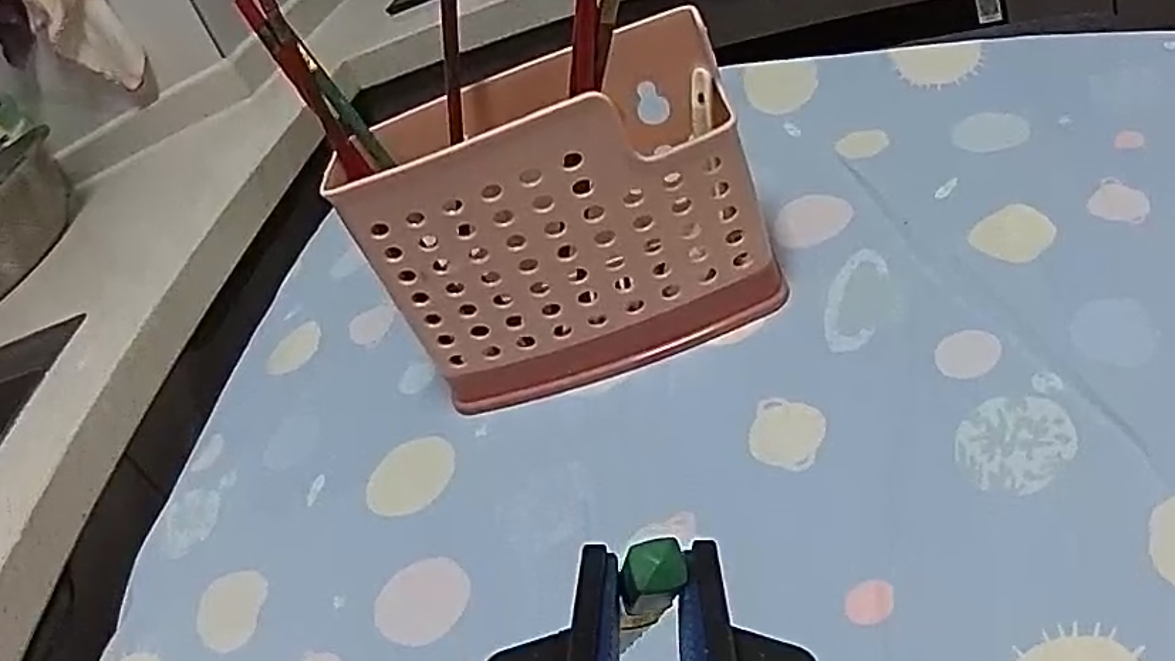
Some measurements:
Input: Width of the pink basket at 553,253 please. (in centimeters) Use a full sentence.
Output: Measured across, the pink basket at 553,253 comes to 18.0 cm.
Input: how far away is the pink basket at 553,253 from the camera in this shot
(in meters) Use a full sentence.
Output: The pink basket at 553,253 has a depth from the camera of 0.402 m.
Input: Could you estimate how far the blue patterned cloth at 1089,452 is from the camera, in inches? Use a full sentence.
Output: In camera coordinates, the blue patterned cloth at 1089,452 has a depth of 12.5 in.
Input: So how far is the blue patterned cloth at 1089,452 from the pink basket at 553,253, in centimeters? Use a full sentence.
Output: The distance of the blue patterned cloth at 1089,452 from the pink basket at 553,253 is about 24.9 cm.
